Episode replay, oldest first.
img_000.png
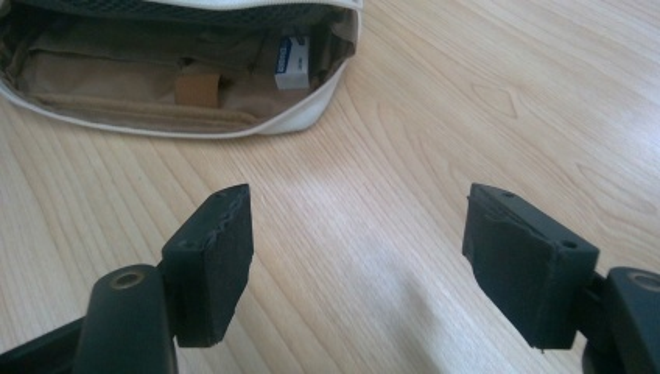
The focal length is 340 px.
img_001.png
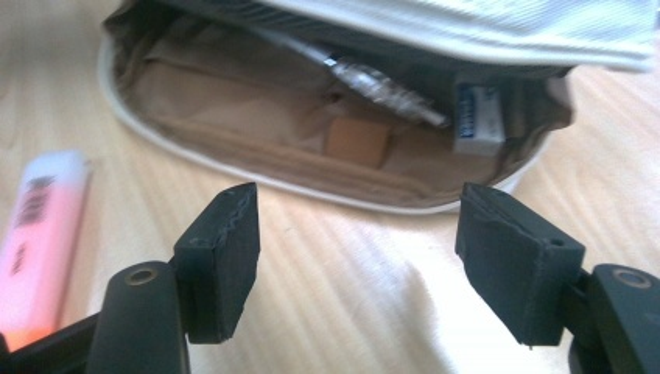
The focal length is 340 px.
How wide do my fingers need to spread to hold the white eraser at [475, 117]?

Close to 0.019 m.

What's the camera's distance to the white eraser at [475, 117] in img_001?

Roughly 0.152 m.

